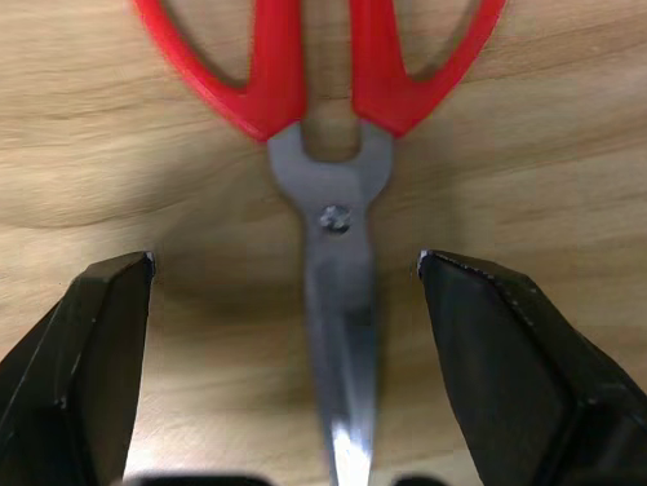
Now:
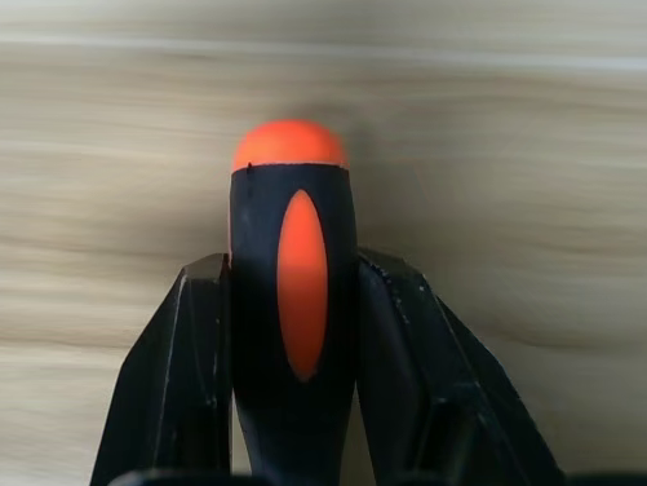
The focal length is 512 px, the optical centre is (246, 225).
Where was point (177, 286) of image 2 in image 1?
on the gripper
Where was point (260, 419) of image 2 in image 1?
moved
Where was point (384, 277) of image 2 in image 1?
on the gripper
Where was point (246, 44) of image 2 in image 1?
out of view
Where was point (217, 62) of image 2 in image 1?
out of view
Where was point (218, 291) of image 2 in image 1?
on the gripper
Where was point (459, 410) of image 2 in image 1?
on the gripper
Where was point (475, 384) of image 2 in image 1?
on the gripper
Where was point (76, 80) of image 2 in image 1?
out of view
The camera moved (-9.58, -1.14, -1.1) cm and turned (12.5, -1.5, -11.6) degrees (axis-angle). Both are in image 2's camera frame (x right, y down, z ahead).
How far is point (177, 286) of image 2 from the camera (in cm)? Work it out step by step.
Same point in image 1: it moves with the camera, so can't triangulate
Depth by eye ≈ 8.6 cm
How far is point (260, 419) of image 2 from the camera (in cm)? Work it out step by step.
Same point in image 1: it moved, so can't triangulate
Depth by eye ≈ 8.9 cm
